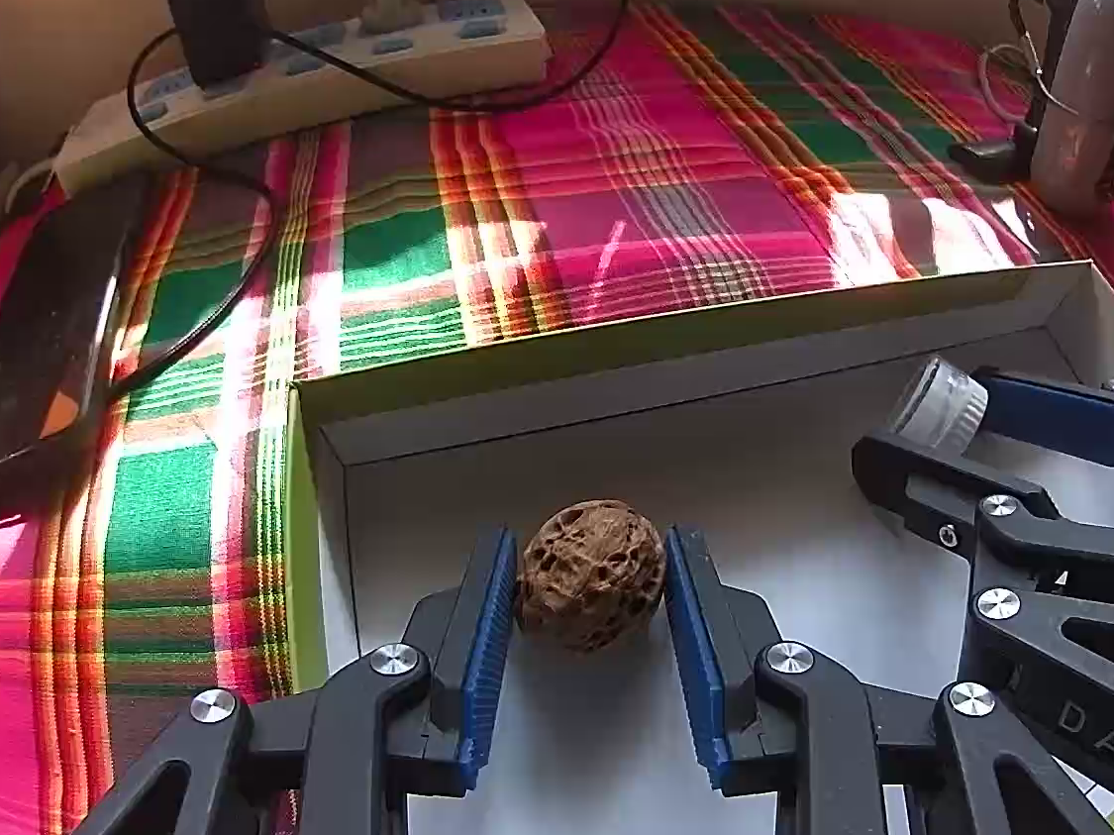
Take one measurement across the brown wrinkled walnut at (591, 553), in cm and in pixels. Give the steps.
Physical size ≈ 2.9 cm
Edge pixels: (588, 652), (594, 500)
Size in pixels = √((594 - 588)² + (652 - 500)²) = 152 px
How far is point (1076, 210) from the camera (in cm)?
22.5
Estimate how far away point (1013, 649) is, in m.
0.064
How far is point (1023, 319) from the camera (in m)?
0.169
